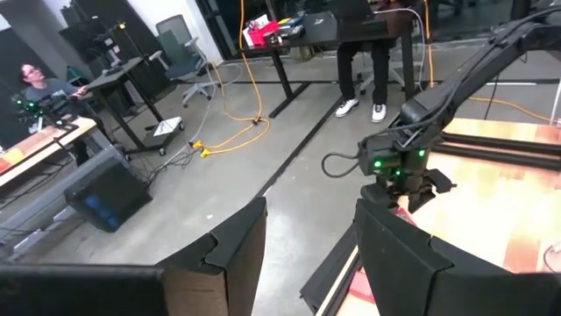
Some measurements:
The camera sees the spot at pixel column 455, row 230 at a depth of 64.0 centimetres.
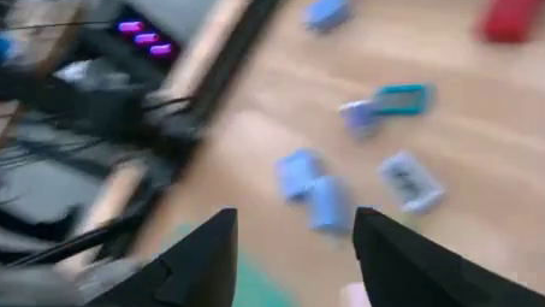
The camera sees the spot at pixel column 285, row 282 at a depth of 45.8 centimetres.
